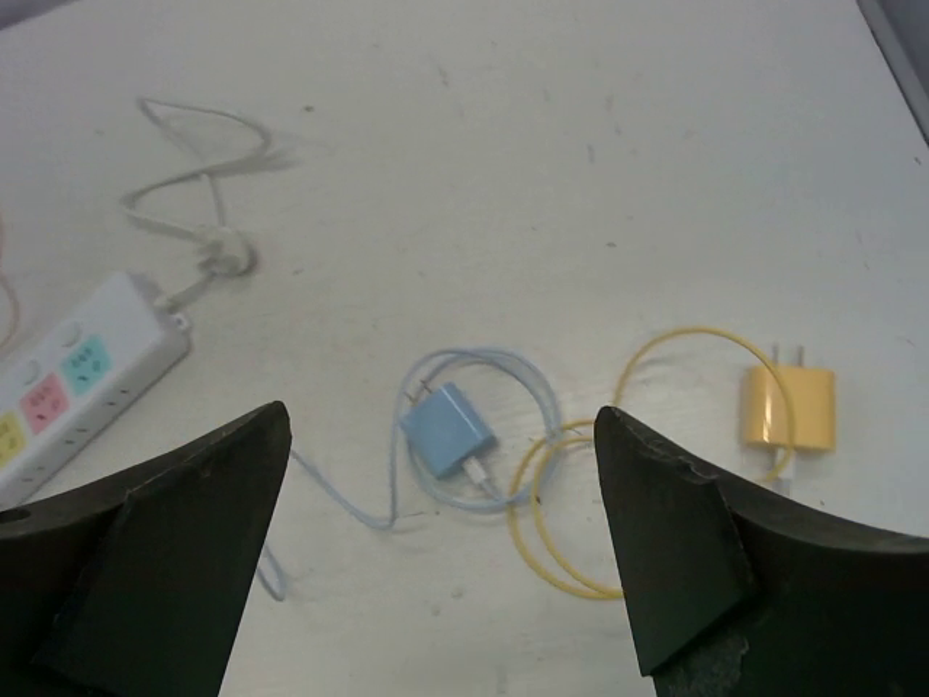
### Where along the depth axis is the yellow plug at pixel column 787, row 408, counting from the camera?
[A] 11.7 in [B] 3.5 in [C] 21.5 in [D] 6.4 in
A

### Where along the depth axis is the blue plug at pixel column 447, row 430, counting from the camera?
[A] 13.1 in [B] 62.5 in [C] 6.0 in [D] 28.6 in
A

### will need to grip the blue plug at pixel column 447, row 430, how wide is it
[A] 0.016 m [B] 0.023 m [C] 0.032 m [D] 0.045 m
D

